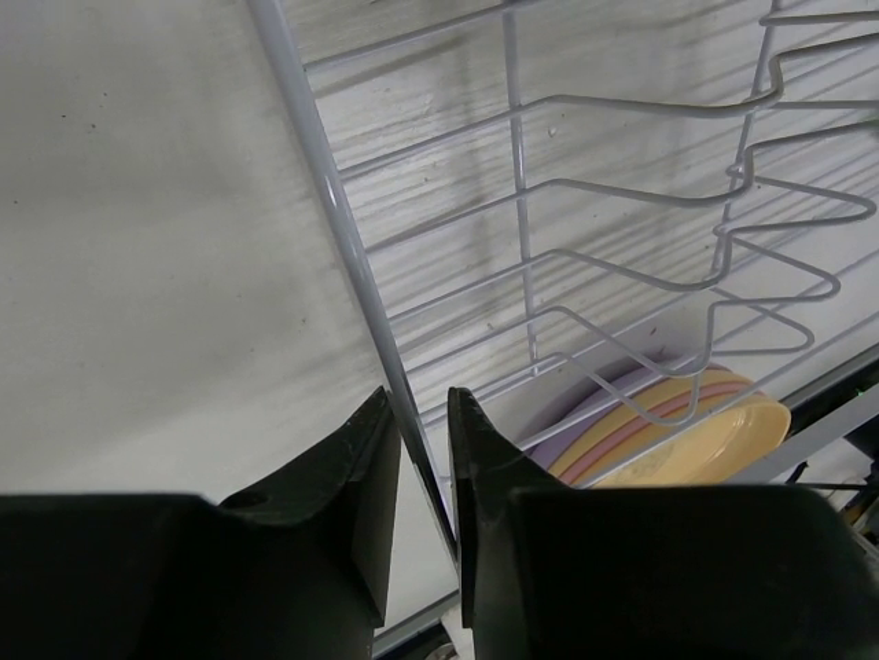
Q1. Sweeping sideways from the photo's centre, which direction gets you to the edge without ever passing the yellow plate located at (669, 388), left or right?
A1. left

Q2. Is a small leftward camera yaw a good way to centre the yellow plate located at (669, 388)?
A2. no

